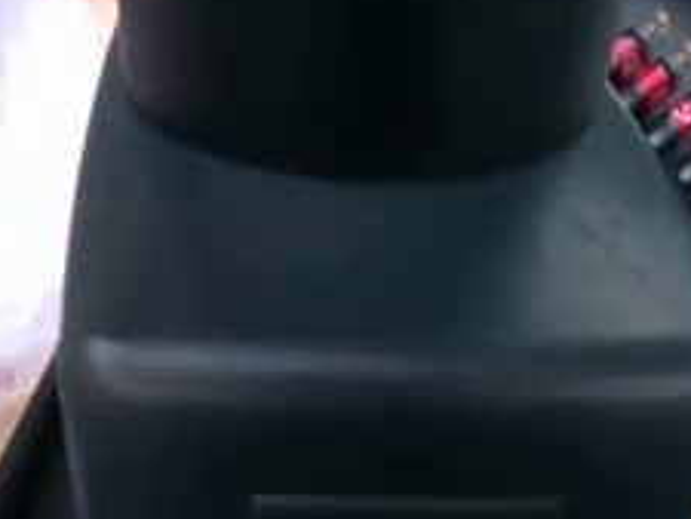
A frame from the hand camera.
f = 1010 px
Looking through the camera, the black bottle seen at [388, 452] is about 0.052 m away.
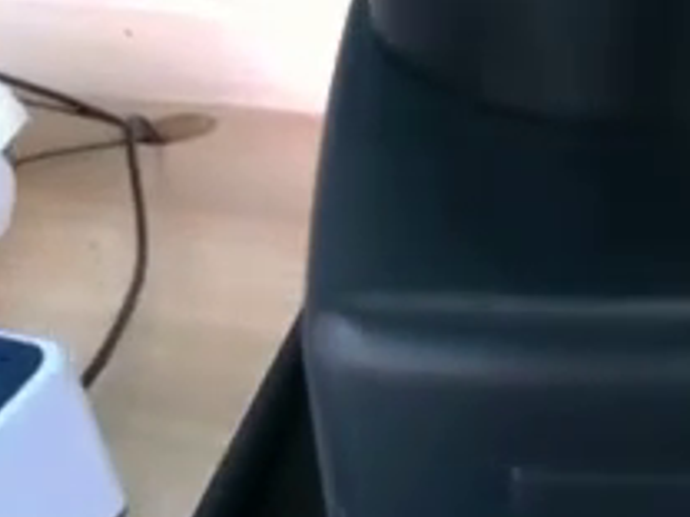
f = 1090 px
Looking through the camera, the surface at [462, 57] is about 0.063 m away.
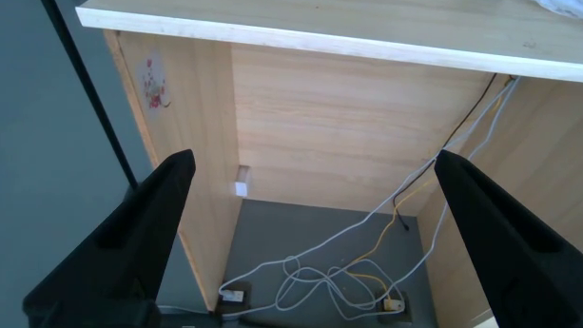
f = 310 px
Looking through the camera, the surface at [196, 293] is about 1.015 m away.
